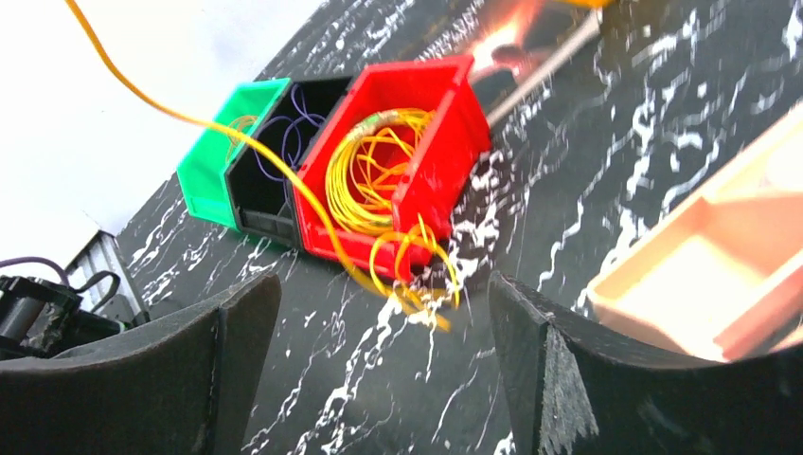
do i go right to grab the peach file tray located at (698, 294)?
yep
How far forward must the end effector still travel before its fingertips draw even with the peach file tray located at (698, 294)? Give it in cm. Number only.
3.6
